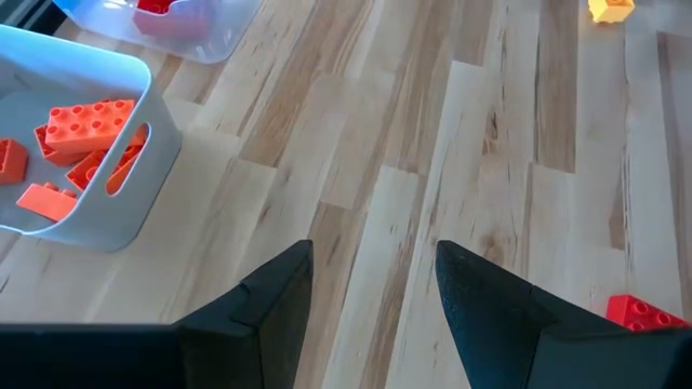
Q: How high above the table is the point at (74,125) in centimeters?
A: 4.7
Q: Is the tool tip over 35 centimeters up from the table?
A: Nope.
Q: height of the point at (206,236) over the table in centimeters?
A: 0.0
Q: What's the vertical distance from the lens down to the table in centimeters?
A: 28.2
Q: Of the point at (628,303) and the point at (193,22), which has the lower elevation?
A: point at (628,303)
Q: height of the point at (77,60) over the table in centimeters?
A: 6.3
